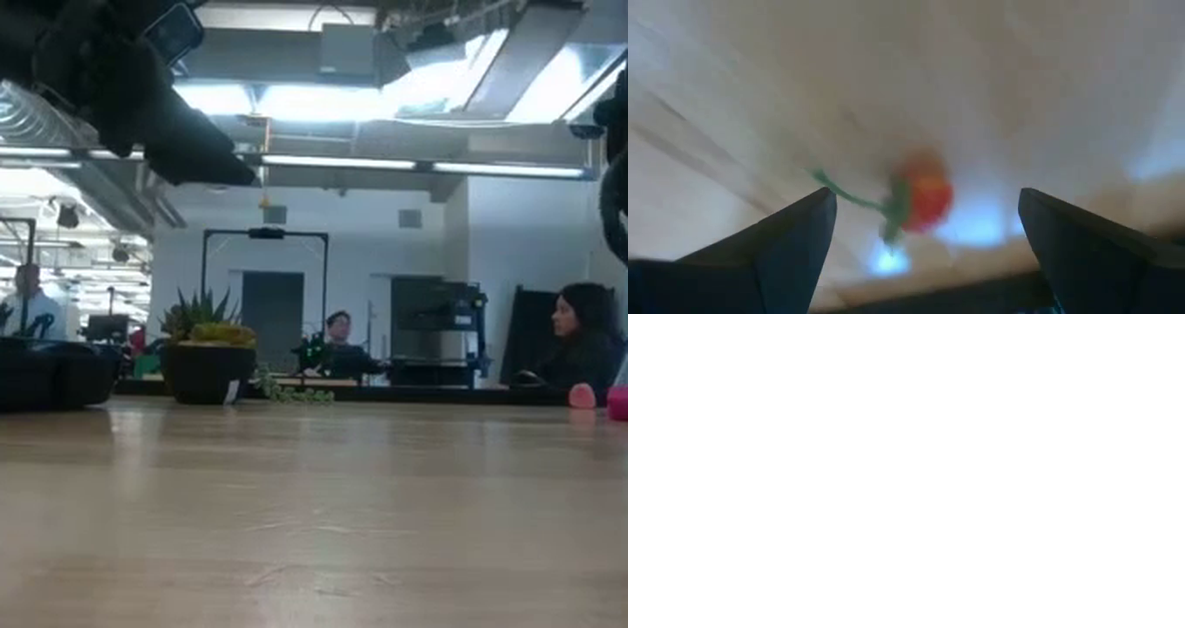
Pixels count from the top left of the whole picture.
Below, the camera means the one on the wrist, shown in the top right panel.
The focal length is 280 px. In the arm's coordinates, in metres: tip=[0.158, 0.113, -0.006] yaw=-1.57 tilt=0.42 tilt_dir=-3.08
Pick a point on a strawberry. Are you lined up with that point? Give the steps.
Strawberry: at (924, 200)
Going straight down, the gripper lands at: (932, 198)
Error right in the picture ≈ -0.003 m
Error up in the picture ≈ -0.002 m
Picture right, in the arm's axes = (cos(yaw), sin(yaw)) = (cos(-1.57), sin(-1.57)) = (0.001, -1.000)
Picture up, in the arm's axes = (-sin(yaw), cos(yaw)) = (1.000, 0.001)
Move = error right * picture right + error up * picture up = -0.003 * (0.001, -1.000) + (-0.002) * (1.000, 0.001) = (-0.002, 0.003) m
Goal = tip + move = (0.158, 0.113) + (-0.002, 0.003) = (0.156, 0.116) m
Length of the move = sqrt((-0.002)^2 + 0.003^2) = 0.004 m
Lined up (within 0.02 m)? 0.004 < 0.02, so yes
